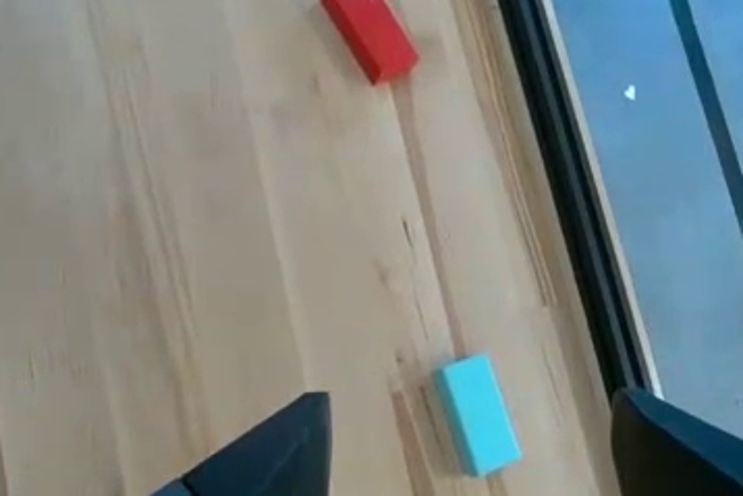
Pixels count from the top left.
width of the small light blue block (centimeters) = 3.1
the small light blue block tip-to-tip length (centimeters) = 6.0
